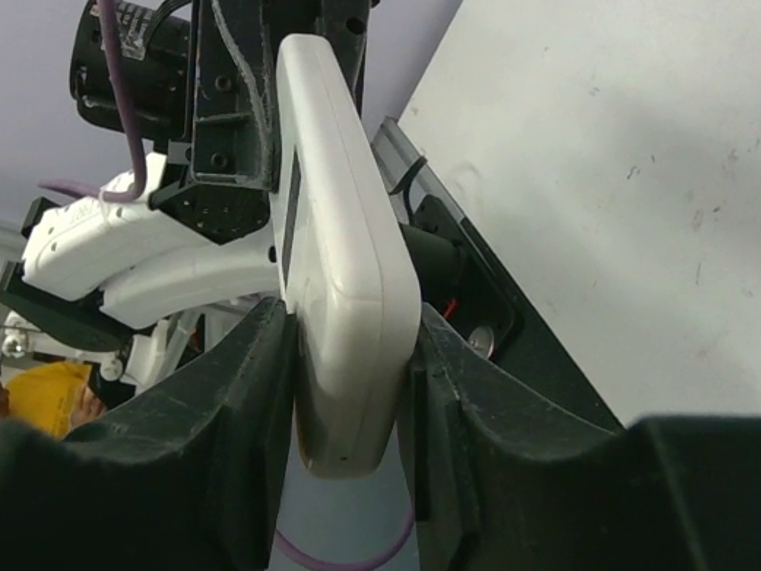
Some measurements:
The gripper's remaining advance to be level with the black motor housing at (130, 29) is 8 inches.
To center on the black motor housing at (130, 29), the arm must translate left.
